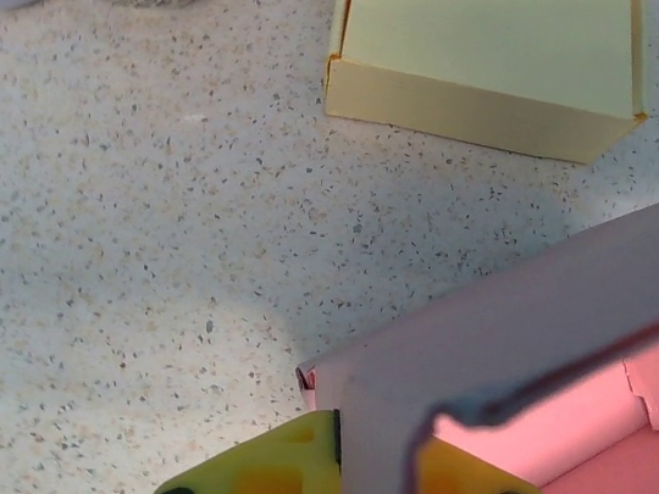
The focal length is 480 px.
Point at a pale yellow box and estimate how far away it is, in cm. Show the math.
Pixel: (525, 64)
Edges: (327, 68), (644, 68)
Size in pixels = 644 - 327 = 317 px
True size: about 15.2 cm
Distance = focal length * true size / size in pixels = 480 * 15.2 / 317 = 23.0 cm
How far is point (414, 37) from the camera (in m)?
0.22
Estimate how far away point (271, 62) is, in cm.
25.6
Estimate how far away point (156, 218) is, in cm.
22.9
